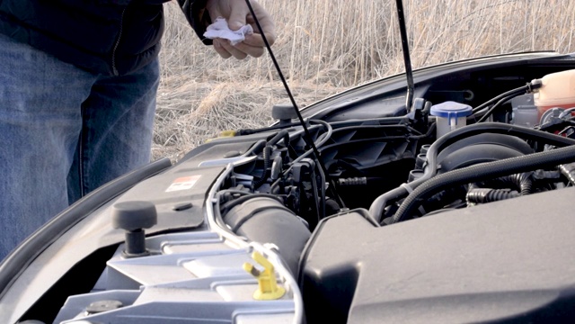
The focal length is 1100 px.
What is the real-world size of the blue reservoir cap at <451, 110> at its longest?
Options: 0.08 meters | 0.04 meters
0.08 meters
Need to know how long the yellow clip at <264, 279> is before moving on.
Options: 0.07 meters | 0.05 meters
0.07 meters
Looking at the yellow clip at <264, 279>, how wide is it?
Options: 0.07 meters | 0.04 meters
0.04 meters
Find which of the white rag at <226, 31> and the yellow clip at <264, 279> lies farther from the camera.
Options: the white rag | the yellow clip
the white rag
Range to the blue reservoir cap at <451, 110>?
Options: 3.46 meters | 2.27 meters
2.27 meters
